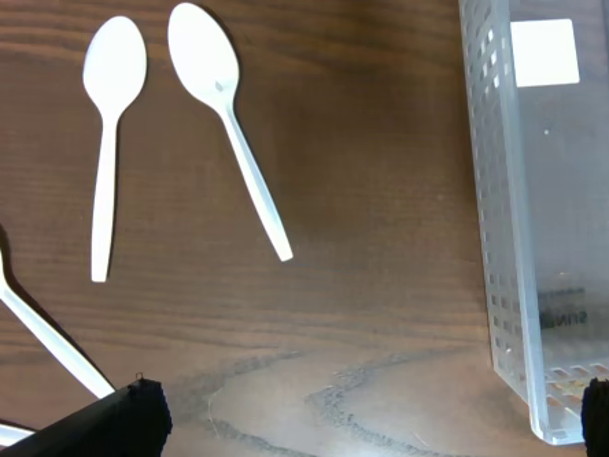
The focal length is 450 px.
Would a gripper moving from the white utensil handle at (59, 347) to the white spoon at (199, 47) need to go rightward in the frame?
yes
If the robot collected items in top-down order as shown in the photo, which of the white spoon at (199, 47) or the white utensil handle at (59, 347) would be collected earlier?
the white spoon
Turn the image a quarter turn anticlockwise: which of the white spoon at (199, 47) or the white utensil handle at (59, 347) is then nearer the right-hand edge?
the white utensil handle
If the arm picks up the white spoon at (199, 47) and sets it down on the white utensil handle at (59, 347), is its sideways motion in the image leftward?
yes
